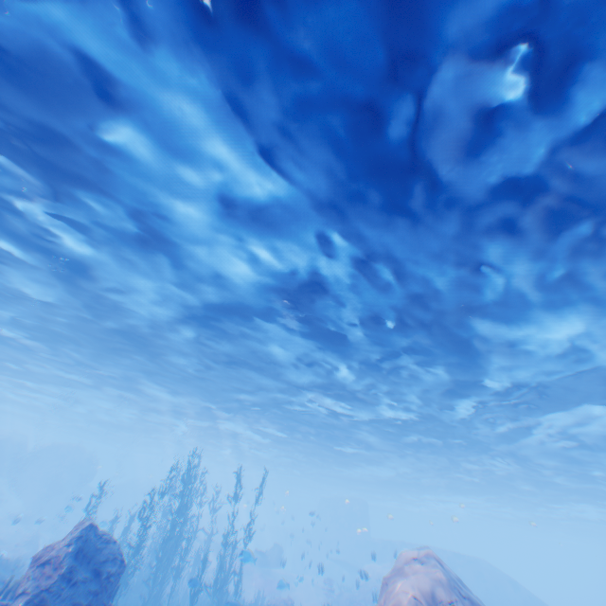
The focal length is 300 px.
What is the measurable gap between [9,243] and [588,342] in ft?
75.0

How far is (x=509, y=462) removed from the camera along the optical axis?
2488cm

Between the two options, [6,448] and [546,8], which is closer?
[546,8]

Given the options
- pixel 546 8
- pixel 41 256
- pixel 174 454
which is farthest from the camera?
pixel 174 454

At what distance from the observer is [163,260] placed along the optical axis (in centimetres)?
1155

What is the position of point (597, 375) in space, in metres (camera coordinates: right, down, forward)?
(12.52, 3.09, 12.91)

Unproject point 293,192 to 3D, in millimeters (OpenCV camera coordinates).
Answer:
(-273, -3029, 8320)

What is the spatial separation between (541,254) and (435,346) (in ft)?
18.7

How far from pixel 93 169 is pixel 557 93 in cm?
1132

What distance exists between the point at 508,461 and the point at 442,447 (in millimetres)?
5600

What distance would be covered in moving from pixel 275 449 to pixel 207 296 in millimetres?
29011

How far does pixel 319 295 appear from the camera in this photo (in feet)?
38.4

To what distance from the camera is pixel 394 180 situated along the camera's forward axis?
7.58m

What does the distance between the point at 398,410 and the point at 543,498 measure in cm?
2853

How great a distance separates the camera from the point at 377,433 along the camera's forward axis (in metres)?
24.4

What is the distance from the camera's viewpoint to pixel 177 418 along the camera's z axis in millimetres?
31828

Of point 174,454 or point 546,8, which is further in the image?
point 174,454

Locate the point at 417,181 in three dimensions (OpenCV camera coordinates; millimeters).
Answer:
(2826, -3013, 7504)

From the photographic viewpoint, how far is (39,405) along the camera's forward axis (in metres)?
38.4

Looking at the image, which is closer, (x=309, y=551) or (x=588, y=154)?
(x=588, y=154)

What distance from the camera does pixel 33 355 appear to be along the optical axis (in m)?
23.0

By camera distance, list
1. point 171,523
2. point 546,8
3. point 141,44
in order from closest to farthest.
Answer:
1. point 546,8
2. point 141,44
3. point 171,523

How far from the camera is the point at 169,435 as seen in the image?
131ft
